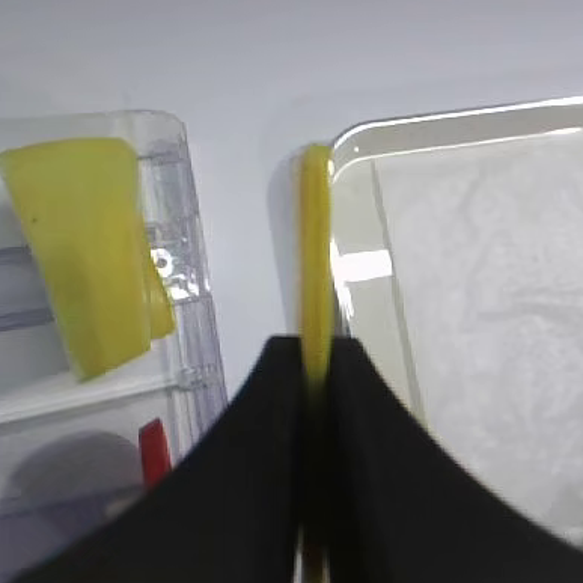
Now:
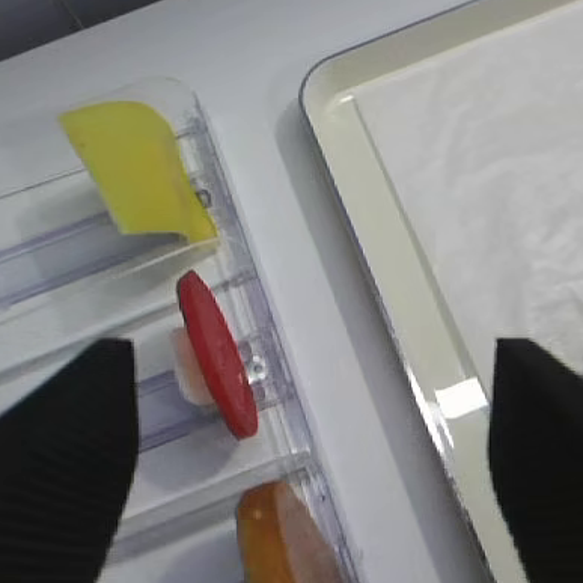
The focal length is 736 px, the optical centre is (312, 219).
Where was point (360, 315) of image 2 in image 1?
hidden
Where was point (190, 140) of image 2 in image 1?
[153, 167]
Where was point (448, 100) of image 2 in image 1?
[481, 206]
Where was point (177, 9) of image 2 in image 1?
out of view
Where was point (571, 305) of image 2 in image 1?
[563, 495]
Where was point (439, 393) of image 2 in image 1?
hidden
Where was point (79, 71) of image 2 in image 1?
[1, 13]
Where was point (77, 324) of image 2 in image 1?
out of view
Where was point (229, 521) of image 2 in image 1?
out of view
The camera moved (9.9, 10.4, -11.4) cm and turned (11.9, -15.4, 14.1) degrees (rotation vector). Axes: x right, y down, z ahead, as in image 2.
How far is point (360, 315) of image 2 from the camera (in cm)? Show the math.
Same point in image 1: hidden, so can't triangulate
Depth by eye ≈ 39.8 cm
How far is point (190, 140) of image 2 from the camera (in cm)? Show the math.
Same point in image 1: (153, 167)
Lens distortion: small
Without the rotation = (153, 167) rotated by (-11.9, 15.4, -14.1) degrees = (362, 335)
Parallax in y = 335 - 140 = 195 px
Pixels from centre = 335 - 219 = 116 px
Depth = (focal length * move down - pixels from centre * move ahead) / parallax = (736 * 10.4 - 116 * (-11.4)) / 195 = (7654.4 - (-1322.4)) / 195 = 8976.8 / 195 = 46.0 cm
